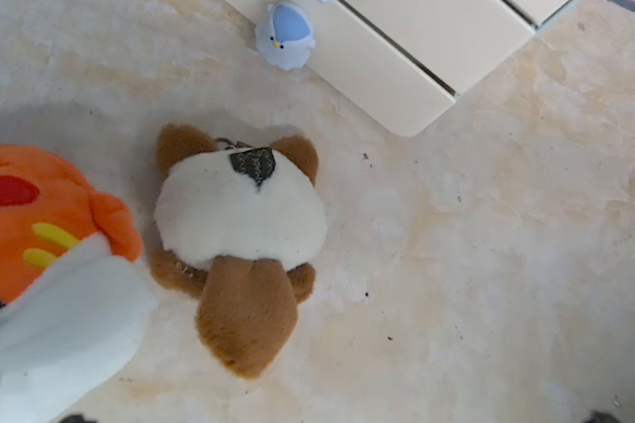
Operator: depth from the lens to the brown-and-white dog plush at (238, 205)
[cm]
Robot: Roughly 20.5 cm.
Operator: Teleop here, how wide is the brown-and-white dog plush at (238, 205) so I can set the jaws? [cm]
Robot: Roughly 6.1 cm.
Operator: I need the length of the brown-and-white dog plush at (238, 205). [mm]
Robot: Roughly 87 mm.
